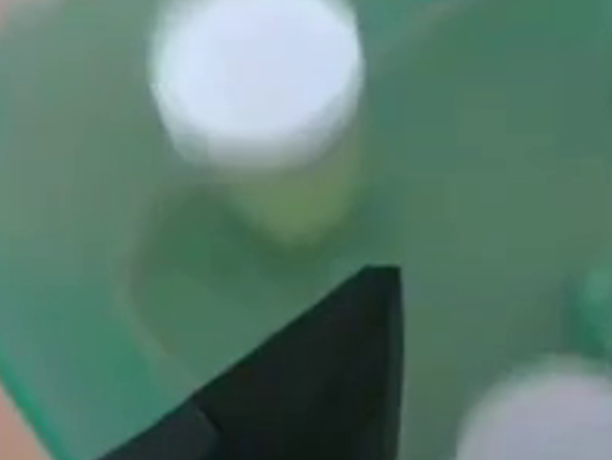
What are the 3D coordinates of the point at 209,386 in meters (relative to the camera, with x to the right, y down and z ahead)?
(-0.007, 0.012, 0.080)

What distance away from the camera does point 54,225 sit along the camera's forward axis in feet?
0.623

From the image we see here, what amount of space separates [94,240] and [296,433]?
12.4 cm

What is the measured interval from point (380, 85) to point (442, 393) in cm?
5.9

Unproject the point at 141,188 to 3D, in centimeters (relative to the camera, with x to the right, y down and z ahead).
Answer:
(-2.9, -0.8, 19.1)

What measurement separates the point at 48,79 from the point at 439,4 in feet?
0.244

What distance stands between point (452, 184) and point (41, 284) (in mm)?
74

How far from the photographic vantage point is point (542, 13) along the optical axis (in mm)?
193

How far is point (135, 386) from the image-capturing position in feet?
0.597

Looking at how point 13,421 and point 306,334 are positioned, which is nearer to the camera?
point 306,334

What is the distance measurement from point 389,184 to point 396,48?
2.8cm

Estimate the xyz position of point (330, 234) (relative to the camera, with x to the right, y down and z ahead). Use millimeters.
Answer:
(5, 1, 187)

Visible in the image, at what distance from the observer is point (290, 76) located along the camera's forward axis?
0.122 metres

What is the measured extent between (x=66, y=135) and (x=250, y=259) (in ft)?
0.135

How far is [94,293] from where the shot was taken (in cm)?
18.6

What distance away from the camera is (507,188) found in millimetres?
185

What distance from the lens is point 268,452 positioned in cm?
6.9

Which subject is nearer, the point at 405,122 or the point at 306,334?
the point at 306,334

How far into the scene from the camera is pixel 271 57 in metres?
0.123

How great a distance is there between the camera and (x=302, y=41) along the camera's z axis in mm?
123

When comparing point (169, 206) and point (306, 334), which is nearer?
point (306, 334)
